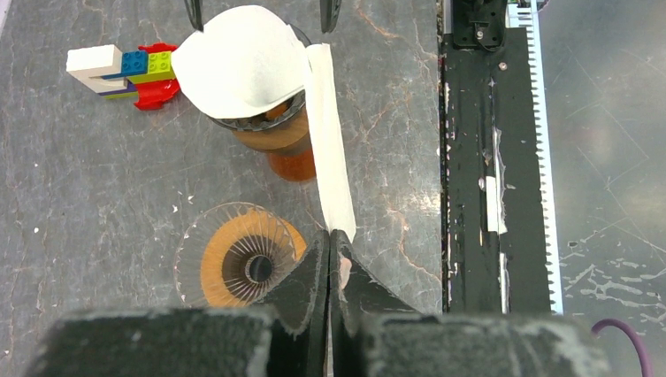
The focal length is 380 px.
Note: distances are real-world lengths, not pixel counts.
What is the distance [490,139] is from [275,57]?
31.0 cm

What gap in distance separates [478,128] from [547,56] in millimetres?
143

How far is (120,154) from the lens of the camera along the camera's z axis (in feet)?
1.793

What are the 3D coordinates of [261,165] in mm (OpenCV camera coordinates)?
(-97, -30, 518)

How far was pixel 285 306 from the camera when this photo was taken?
79 millimetres

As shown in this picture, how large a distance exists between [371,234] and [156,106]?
1.164ft

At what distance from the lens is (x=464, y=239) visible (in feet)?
1.522

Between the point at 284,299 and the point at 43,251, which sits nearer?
the point at 284,299

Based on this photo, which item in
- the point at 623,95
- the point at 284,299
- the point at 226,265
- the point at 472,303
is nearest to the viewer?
the point at 284,299

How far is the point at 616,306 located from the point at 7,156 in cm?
83.5

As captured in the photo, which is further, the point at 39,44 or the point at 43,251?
the point at 39,44

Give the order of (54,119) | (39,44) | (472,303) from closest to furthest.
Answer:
1. (472,303)
2. (54,119)
3. (39,44)

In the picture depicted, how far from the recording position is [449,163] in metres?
0.491

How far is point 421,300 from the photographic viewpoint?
1.482 ft

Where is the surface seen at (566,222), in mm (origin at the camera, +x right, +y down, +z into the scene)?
(280, 41, 453)

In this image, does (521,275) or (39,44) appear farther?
(39,44)

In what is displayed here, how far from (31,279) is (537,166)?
0.679 m

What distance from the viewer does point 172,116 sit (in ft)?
1.815

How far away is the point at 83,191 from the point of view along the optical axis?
537 millimetres

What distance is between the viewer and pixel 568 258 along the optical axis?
0.442 metres

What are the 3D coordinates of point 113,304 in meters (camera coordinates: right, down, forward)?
(-0.283, 0.150, 0.490)

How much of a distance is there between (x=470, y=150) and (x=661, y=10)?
327 mm

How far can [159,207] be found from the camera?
51.9 cm
